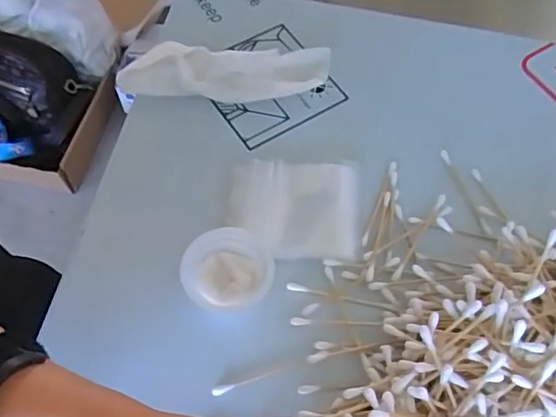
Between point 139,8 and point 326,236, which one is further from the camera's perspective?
point 139,8

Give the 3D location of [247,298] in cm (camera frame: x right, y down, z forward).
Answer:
(-1.8, 5.4, 32.1)

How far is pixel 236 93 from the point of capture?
38.9 centimetres

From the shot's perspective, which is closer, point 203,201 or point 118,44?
point 203,201

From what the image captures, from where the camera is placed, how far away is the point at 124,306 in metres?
0.617

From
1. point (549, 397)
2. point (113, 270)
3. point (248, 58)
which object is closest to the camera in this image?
point (549, 397)

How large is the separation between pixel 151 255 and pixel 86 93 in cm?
44.3

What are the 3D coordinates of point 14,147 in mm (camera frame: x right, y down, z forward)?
(-404, -92, 847)

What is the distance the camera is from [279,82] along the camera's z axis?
0.402 m

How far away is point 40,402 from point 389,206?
24.2 cm

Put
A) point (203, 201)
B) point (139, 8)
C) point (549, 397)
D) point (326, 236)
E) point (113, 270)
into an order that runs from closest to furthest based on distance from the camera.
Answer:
point (549, 397) → point (326, 236) → point (203, 201) → point (113, 270) → point (139, 8)

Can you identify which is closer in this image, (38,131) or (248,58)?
(248,58)

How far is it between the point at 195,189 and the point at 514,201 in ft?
0.965

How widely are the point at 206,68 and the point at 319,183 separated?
122mm

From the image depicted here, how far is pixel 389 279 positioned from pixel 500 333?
8.2 cm

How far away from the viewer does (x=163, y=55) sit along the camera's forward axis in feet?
1.311

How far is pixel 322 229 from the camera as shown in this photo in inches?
13.92

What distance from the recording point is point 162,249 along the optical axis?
1.934 feet

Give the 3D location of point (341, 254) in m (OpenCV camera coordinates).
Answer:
(0.042, 0.030, 0.347)

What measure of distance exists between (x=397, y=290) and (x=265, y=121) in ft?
0.551

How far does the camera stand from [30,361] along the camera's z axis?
247 millimetres

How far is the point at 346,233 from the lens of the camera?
35.5cm

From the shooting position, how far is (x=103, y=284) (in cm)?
61.5
